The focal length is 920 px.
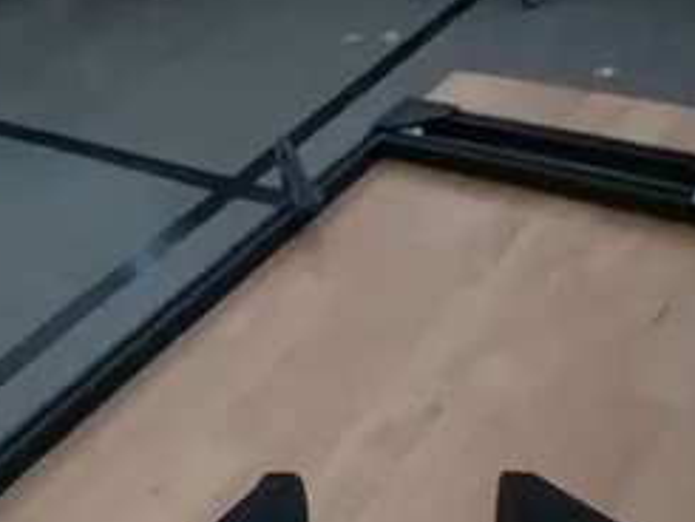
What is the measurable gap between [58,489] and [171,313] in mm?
166

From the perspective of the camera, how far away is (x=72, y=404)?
0.619m

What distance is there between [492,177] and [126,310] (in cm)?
132.5

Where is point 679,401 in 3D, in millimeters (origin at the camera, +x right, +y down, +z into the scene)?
(210, 90, 580)

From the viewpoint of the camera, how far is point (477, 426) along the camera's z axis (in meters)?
0.580

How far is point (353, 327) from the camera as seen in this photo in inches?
26.64

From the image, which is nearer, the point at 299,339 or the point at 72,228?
the point at 299,339

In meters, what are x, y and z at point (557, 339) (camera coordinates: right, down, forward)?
(0.146, 0.055, 0.642)

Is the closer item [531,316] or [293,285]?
[531,316]

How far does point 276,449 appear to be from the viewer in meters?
0.584

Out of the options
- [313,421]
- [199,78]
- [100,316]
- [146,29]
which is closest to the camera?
[313,421]

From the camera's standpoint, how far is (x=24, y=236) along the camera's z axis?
2.284m

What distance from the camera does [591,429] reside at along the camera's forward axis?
1.862 feet

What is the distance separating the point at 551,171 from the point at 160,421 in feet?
1.294

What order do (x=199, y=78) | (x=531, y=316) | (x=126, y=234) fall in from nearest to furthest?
(x=531, y=316)
(x=126, y=234)
(x=199, y=78)

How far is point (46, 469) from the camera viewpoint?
1.936 ft

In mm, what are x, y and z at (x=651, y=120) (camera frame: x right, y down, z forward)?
(275, -125, 859)

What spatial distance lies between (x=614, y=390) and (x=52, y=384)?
1441mm

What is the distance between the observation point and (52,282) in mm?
2102

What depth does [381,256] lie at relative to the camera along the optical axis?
74.8cm

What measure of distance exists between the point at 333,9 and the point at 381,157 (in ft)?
8.193

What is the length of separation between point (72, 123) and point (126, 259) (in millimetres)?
819
